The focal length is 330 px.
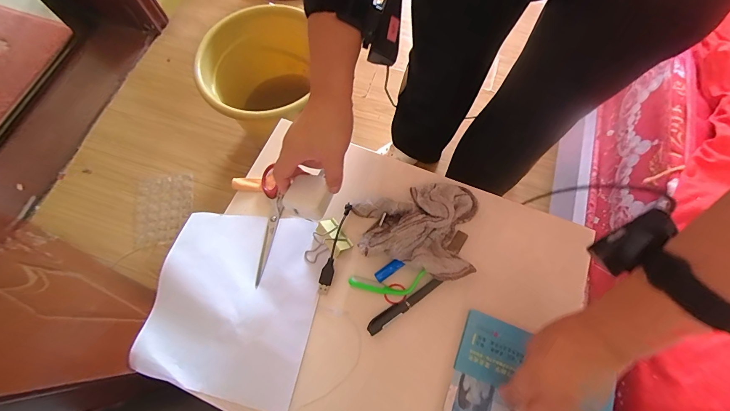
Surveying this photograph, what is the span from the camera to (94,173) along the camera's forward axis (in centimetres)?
100.7

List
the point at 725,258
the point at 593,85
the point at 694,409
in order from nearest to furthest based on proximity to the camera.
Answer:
the point at 725,258
the point at 694,409
the point at 593,85

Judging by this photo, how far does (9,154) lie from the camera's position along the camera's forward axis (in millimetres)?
1060

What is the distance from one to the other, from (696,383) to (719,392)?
2.3 cm

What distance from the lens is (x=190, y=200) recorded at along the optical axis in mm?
995

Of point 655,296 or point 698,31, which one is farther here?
point 698,31

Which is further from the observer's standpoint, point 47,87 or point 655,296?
point 47,87

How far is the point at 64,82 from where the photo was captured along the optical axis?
114.0cm

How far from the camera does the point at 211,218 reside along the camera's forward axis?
47.3cm

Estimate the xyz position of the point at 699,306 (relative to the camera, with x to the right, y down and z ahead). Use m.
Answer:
(0.265, 0.080, 0.262)

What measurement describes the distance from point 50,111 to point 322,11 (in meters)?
1.291

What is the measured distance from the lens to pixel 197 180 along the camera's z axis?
1.001 m

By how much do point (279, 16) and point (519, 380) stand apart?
3.280 ft

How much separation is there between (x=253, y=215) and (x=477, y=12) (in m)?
0.524

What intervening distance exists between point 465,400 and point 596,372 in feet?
0.478

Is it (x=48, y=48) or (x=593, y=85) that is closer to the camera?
(x=593, y=85)

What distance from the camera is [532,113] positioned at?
54.9cm

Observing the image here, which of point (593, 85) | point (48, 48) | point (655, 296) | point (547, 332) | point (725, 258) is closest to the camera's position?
point (725, 258)

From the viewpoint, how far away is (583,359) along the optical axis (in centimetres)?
28.8

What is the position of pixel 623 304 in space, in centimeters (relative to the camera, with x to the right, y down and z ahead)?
(22.1, 8.5, 28.4)

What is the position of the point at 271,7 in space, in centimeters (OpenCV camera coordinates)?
(-24.9, -53.0, 89.9)

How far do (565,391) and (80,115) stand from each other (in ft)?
5.125

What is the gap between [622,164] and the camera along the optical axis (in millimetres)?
625
